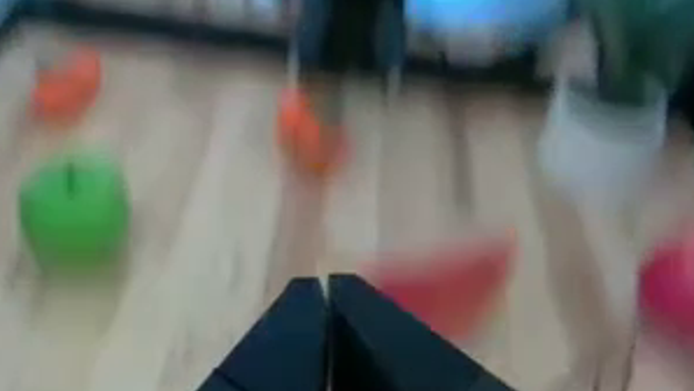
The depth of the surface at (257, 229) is 0.599 m.
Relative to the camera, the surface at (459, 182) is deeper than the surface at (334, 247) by 0.103 m.
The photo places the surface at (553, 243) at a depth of 0.649 m.
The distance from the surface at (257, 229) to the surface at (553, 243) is 0.245 m.
